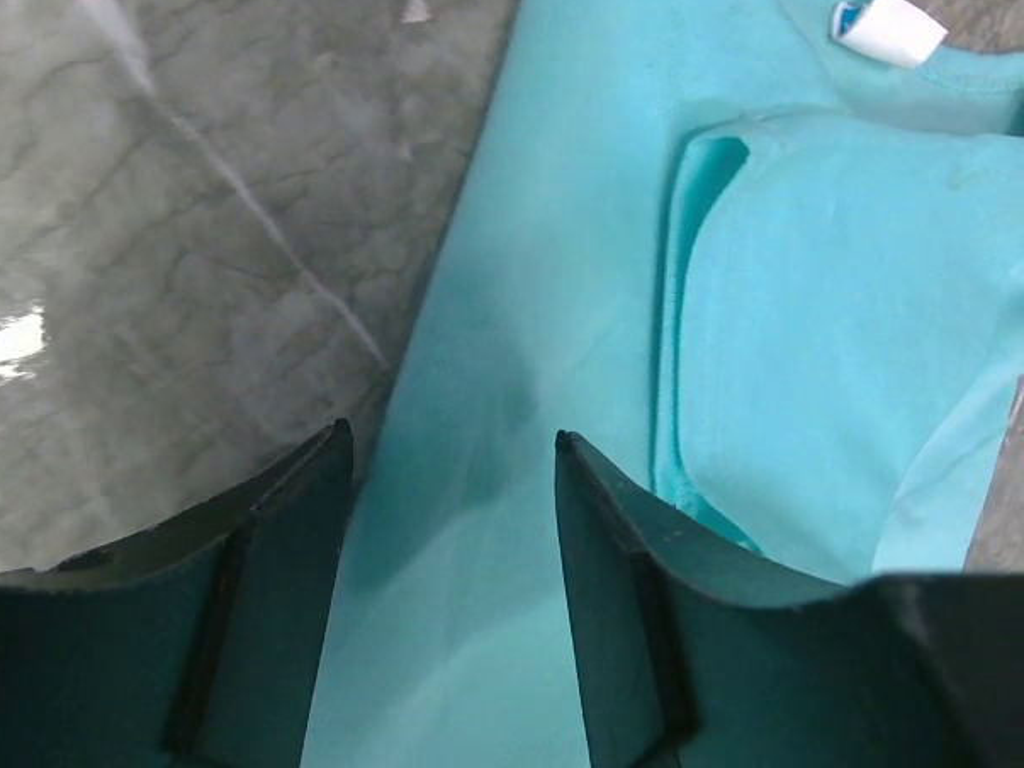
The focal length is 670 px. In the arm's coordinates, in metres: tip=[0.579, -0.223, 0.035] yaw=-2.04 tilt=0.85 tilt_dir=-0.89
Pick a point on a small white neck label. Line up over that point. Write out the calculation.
Small white neck label: at (885, 29)
Going straight down, the gripper lands at: (434, 433)
Gap right in the image ≈ 0.126 m
Gap up in the image ≈ 0.108 m
Image right, in the arm's axes = (cos(yaw), sin(yaw)) = (cos(-2.04), sin(-2.04)) = (-0.452, -0.892)
Image up, in the arm's axes = (-sin(yaw), cos(yaw)) = (0.892, -0.452)
Move = gap right × image right + gap up × image up = 0.126 × (-0.452, -0.892) + 0.108 × (0.892, -0.452) = (0.039, -0.161) m
New position = tip + move = (0.579, -0.223) + (0.039, -0.161) = (0.618, -0.384) m
Distance to move = √(0.039² + (-0.161)²) = 0.166 m
Lined up before moving (within 0.02 m)? 0.166 ≥ 0.02, so no
